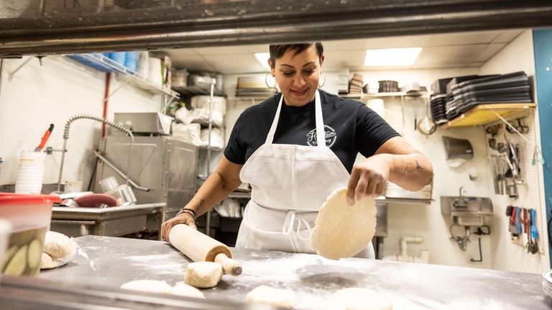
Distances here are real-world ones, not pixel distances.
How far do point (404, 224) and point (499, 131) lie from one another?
158cm

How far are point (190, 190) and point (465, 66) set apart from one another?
3906 mm

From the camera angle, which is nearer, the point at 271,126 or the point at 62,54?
the point at 62,54

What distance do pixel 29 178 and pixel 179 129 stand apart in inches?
80.8

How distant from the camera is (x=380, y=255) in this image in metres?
3.81

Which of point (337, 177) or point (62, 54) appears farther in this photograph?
point (337, 177)

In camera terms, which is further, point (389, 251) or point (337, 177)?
point (389, 251)

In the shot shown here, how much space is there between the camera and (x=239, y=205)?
4.12 meters

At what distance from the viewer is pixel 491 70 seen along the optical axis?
12.3ft

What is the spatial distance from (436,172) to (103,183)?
3926mm

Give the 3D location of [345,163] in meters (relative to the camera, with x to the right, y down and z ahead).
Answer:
(0.30, 0.04, 1.33)

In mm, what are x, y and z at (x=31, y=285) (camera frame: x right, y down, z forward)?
(-321, 172, 405)

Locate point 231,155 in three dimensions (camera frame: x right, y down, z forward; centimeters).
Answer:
(-23, 0, 155)

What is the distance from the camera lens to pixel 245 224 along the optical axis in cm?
141

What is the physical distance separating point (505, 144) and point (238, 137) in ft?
10.7

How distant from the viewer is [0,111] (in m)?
2.22

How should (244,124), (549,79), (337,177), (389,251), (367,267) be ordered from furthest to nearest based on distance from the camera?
1. (389,251)
2. (549,79)
3. (244,124)
4. (337,177)
5. (367,267)

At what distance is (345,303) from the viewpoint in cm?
65

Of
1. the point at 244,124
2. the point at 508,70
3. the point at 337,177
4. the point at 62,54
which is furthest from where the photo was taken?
the point at 508,70

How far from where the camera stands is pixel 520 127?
3023 millimetres

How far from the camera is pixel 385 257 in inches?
156

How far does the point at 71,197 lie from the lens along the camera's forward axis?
2217 mm

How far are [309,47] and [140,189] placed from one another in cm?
241
